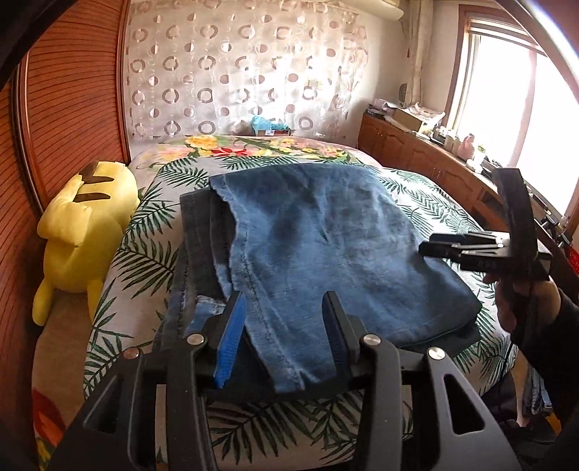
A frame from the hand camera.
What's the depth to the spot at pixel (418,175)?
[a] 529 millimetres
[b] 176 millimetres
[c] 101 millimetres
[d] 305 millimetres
[a]
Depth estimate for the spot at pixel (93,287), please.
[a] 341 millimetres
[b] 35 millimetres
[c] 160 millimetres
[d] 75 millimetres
[a]
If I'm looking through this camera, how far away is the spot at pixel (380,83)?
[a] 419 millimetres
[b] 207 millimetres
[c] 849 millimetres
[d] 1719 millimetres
[d]
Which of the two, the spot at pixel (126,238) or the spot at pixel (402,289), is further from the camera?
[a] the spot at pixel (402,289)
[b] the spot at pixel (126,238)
[b]
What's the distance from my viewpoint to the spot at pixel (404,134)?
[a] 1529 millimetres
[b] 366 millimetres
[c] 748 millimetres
[a]
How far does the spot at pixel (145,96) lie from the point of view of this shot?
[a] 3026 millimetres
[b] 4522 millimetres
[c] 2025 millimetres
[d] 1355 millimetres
[d]
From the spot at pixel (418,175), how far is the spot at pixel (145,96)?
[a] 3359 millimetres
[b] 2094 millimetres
[b]
